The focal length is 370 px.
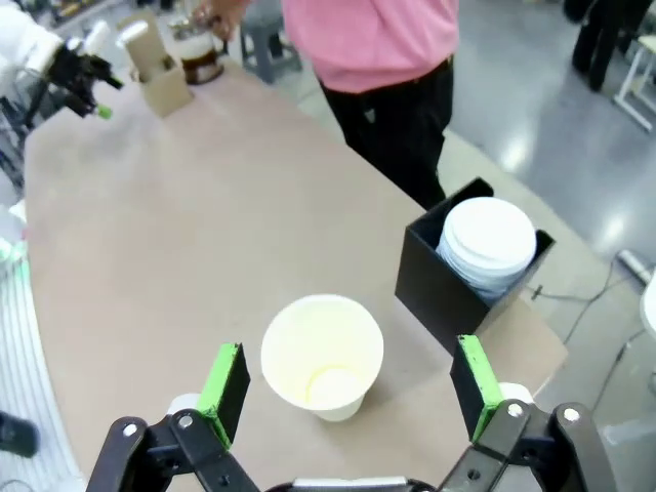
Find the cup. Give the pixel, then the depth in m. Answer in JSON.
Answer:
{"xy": [323, 354], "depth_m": 0.341}

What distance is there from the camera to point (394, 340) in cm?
42.9

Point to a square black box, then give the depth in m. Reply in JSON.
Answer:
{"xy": [431, 282], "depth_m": 0.357}

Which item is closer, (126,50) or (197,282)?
(197,282)

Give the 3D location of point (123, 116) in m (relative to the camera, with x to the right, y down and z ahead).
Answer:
(-0.480, -0.325, 0.743)

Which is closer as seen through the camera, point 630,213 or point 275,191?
point 275,191

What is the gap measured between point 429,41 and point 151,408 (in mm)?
684

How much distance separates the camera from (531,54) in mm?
2398

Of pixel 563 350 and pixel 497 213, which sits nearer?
pixel 497 213

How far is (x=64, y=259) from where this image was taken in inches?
21.10

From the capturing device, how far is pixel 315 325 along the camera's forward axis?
0.305 metres

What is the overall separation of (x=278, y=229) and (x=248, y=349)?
7.05 inches

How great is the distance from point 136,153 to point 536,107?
2.306 meters

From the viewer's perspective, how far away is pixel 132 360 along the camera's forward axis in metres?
0.435

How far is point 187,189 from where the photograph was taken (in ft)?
1.932

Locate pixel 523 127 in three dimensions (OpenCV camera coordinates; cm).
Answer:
(113.7, -74.2, 188.6)

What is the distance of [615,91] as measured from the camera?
2125 millimetres

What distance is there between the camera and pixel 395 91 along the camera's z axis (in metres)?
0.632

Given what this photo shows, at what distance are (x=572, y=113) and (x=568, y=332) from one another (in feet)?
5.290
